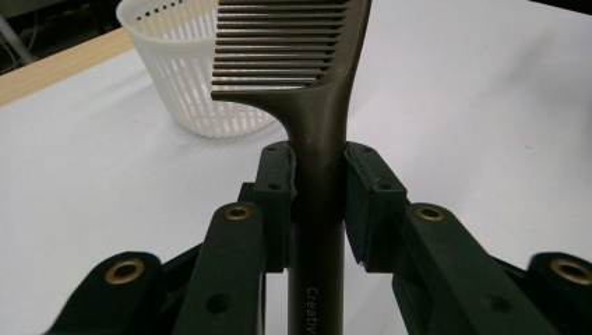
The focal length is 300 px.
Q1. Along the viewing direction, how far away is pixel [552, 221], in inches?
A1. 8.1

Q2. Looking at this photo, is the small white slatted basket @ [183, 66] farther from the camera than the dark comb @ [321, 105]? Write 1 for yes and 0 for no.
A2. 1

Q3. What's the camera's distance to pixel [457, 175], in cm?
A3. 23.0

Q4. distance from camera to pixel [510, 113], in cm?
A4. 27.3

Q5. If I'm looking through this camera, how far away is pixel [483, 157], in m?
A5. 0.241

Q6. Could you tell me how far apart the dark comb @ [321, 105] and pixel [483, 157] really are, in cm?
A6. 20.9

